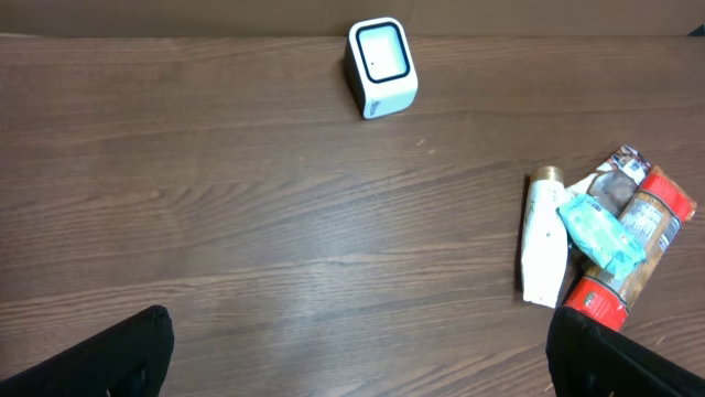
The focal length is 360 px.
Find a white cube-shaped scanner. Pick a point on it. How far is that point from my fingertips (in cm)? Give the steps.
Where the fingertips would meet: at (350, 326), depth: about 9.5 cm
White cube-shaped scanner: at (380, 72), depth: about 52.7 cm
Ahead = object depth - fingertip depth = 52.7 - 9.5 = 43.2 cm
Right of the fingertips: about 4.0 cm
Down from the fingertips: about -22.1 cm
Straight-line distance = sqrt(ahead^2 + right^2 + down^2) = sqrt(43.2^2 + 4.0^2 + (-22.1)^2) = 48.7 cm
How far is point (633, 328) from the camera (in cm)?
54.9
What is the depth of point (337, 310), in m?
0.482
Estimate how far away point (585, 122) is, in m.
0.659
